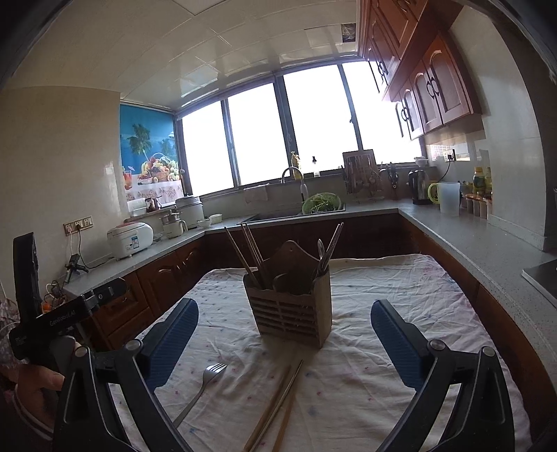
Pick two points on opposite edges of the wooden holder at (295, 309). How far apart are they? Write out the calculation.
Actual span ~ 18.7 cm
Edge pixels: (284, 243), (290, 339)
Span in pixels = sqrt((290 - 284)**2 + (339 - 243)**2) = 96 px
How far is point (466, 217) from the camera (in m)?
0.72
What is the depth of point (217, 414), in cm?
22.7
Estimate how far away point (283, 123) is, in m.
1.94
